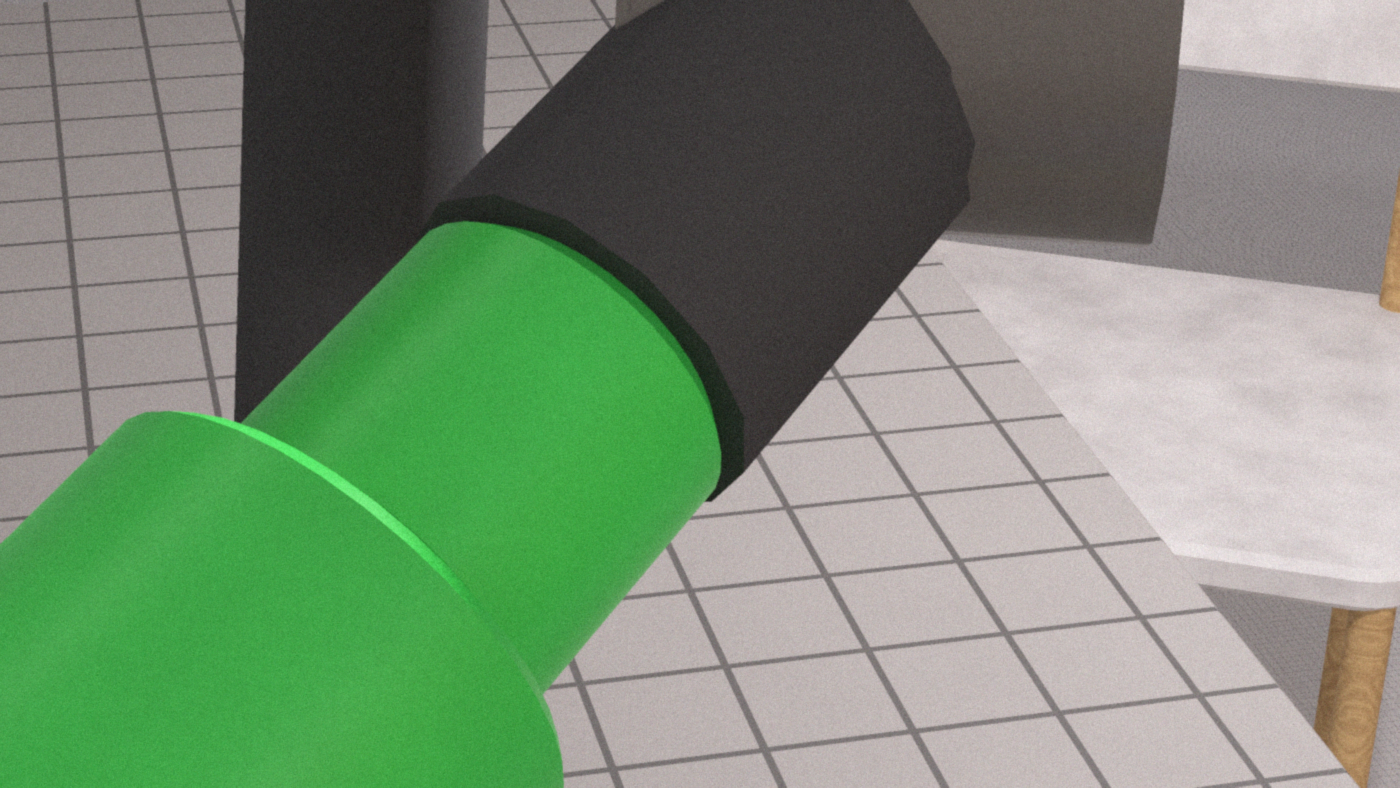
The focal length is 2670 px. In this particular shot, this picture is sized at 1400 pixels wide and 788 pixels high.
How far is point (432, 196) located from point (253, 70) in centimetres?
4.1

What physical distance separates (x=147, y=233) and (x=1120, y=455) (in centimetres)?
82.7

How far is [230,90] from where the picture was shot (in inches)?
48.26

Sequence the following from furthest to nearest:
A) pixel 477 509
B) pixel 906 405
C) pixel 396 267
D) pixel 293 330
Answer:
pixel 906 405
pixel 293 330
pixel 396 267
pixel 477 509

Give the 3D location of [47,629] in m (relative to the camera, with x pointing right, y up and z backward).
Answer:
(-0.061, -0.022, -0.248)

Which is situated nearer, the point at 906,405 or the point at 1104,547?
the point at 1104,547

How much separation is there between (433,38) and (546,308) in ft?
0.735

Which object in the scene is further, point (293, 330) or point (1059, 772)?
point (1059, 772)

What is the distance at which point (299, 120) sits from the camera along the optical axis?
49.5 centimetres

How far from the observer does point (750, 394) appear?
0.292 meters

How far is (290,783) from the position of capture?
24.5 centimetres

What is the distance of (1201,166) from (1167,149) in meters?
3.159

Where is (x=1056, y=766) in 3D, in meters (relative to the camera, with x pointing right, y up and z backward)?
(0.102, -0.106, -0.762)

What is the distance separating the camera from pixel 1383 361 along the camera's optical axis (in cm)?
186.6

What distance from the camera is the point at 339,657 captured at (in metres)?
0.250

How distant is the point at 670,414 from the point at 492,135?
35.86 inches

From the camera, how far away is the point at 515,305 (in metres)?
0.281

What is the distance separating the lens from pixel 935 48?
0.310 metres

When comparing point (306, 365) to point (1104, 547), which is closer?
point (306, 365)

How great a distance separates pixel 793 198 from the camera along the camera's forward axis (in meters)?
0.296

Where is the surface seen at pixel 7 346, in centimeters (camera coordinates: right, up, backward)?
(-25.6, 1.8, -98.6)

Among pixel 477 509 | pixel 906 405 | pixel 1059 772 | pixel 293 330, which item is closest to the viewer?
pixel 477 509

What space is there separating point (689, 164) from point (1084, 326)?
163.7cm
